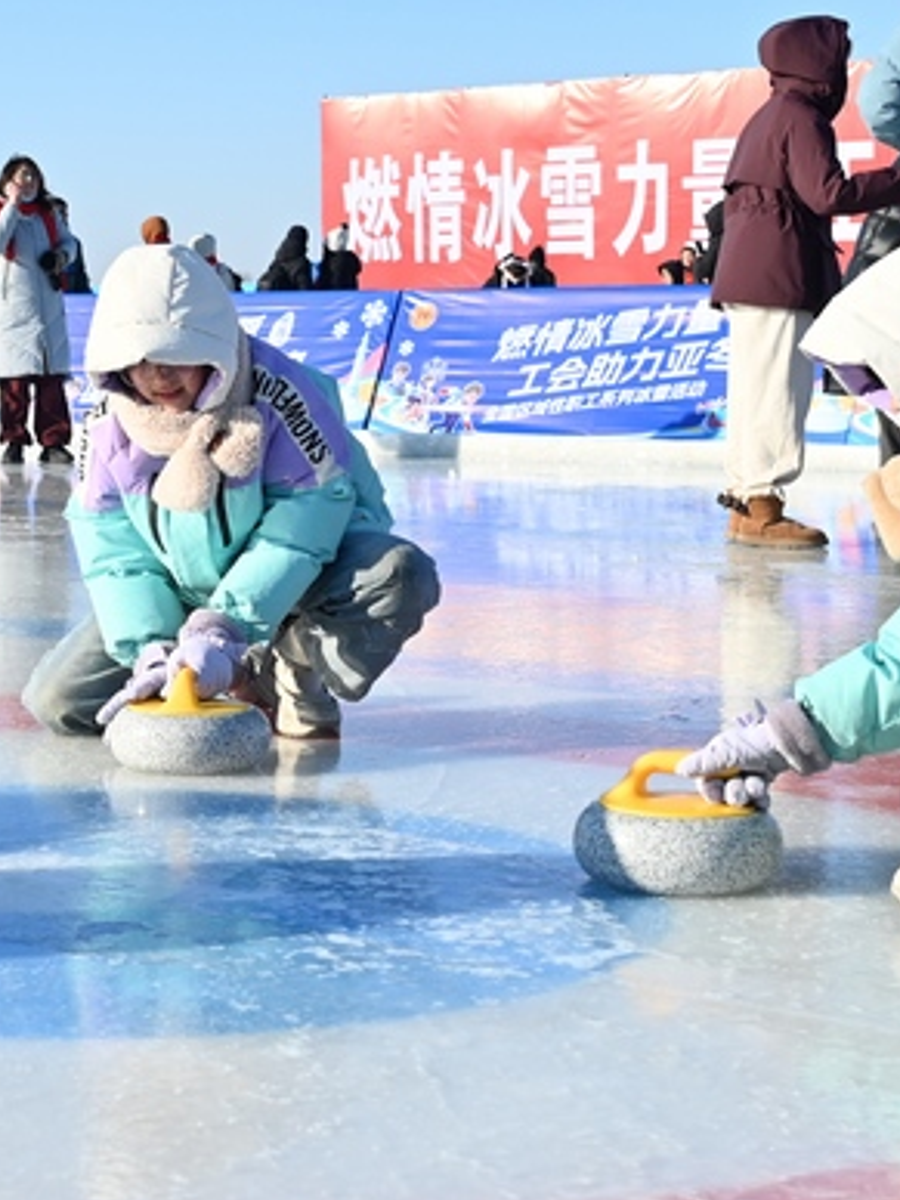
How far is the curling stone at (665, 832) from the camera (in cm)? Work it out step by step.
Edge pixels: (573, 832), (781, 831)
Real size ~ 26.1 cm
Apparent size = sqrt((781 - 573)**2 + (832 - 831)**2) = 208 px
Focal length ~ 2520 px
Distance = focal length * real size / apparent size = 2520 * 26.1 / 208 = 316.2 cm
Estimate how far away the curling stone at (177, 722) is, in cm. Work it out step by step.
Edge pixels: (104, 728), (271, 728)
Real size ~ 27.2 cm
Apparent size = 271 - 104 = 167 px
Distance = focal length * real size / apparent size = 2520 * 27.2 / 167 = 410.4 cm
